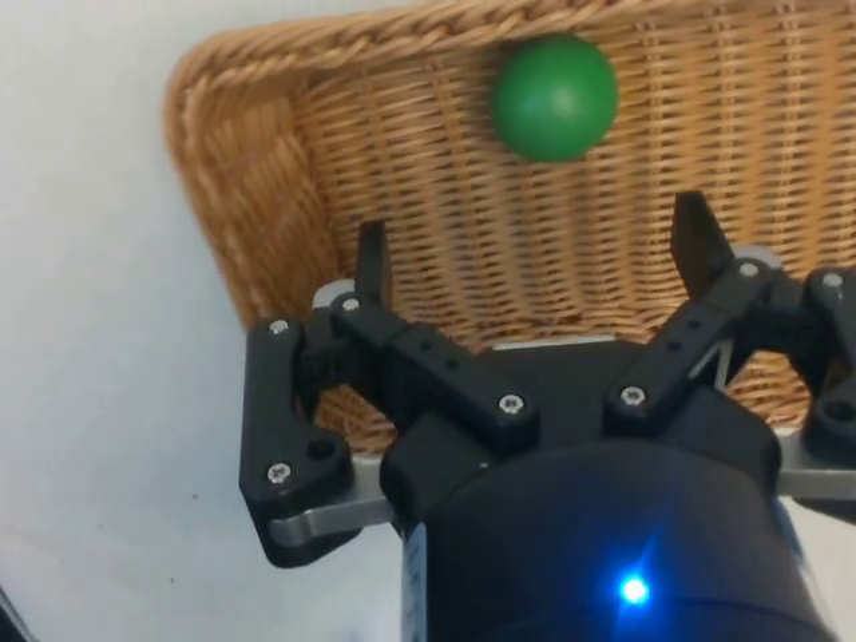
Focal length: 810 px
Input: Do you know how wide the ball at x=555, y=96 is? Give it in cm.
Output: Something like 4.2 centimetres.
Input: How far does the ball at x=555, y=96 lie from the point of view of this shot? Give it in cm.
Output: That's 27.0 centimetres.
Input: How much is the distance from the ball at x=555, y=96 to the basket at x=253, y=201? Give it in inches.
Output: Looks like 4.5 inches.
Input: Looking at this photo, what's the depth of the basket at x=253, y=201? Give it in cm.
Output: Around 30.2 centimetres.
